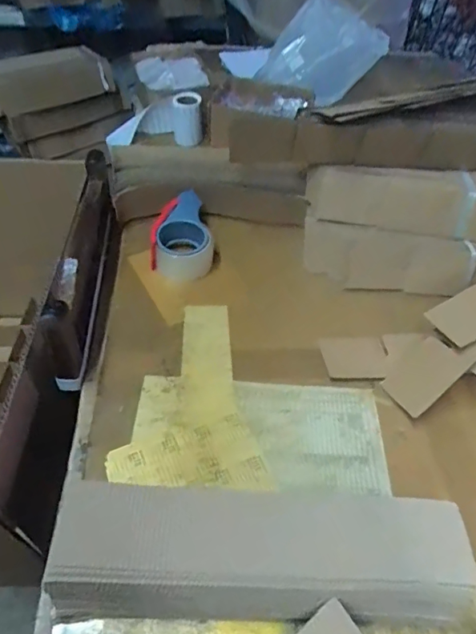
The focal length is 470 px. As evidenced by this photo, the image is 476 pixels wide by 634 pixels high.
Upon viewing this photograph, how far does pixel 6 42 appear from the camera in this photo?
1349 mm

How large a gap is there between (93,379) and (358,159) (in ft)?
1.588

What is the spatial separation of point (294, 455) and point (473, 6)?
266.3 cm

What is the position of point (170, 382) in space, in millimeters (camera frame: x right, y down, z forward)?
(-88, 85, 615)

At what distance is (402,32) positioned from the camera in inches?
51.54

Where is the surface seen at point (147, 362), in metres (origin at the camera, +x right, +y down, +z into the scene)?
(-0.123, 0.061, 0.636)

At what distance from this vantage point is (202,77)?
0.989 meters

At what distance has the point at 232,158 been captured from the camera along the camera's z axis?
731 millimetres

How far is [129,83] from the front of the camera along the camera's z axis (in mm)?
1219

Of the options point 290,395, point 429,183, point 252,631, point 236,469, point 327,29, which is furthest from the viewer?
point 327,29

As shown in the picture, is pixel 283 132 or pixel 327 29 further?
pixel 327 29

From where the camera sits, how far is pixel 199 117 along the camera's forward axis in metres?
0.977

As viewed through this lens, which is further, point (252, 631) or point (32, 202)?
point (32, 202)

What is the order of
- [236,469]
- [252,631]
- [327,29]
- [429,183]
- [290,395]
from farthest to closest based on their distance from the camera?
[327,29] > [429,183] > [290,395] > [236,469] > [252,631]

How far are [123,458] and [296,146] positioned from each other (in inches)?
19.23

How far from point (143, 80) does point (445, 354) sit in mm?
797

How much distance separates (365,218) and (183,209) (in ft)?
0.934

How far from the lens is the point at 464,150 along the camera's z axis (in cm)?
67.5

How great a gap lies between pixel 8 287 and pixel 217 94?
2.670 ft

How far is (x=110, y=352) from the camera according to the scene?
2.127 ft

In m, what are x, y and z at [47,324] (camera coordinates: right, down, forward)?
(-0.210, 0.008, 0.520)

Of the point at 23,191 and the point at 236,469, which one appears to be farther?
the point at 23,191

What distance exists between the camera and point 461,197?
26.44 inches
